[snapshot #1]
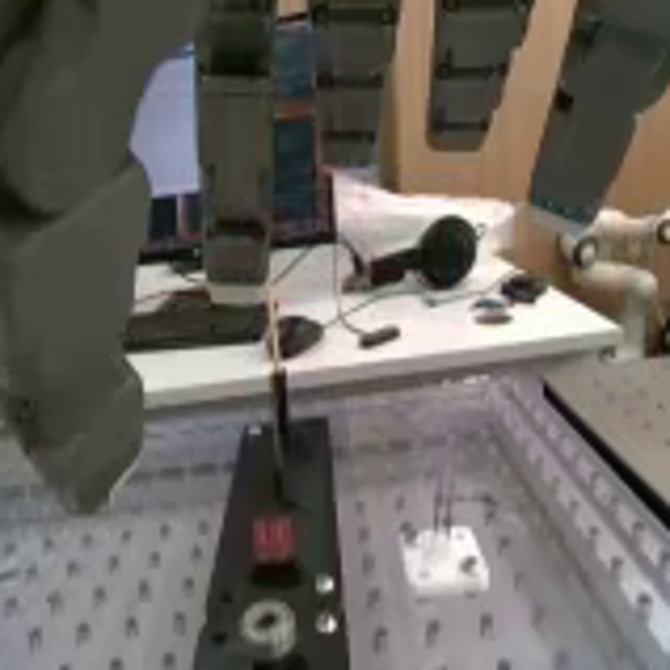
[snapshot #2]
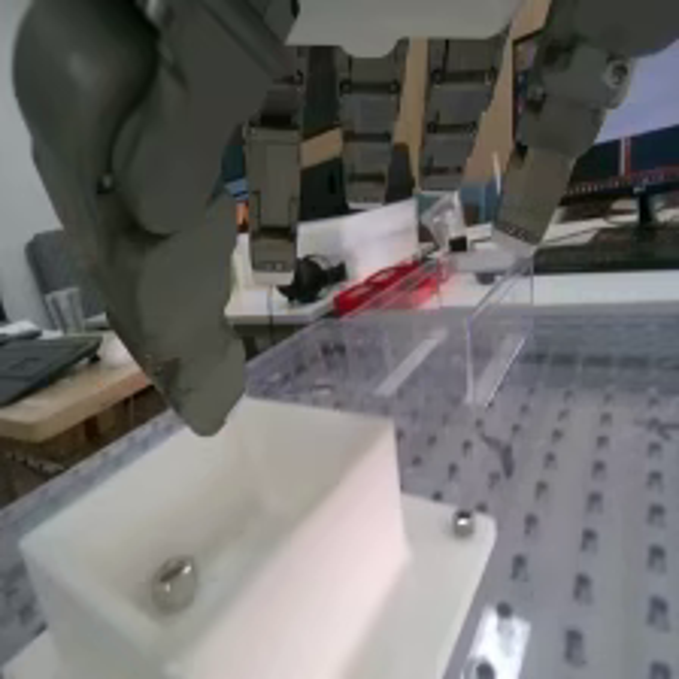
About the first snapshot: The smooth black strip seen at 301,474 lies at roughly 38.1 cm from the camera.
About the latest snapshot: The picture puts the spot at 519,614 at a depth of 17.9 cm.
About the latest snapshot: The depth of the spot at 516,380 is 36.5 cm.
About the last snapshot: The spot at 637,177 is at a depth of 88.0 cm.
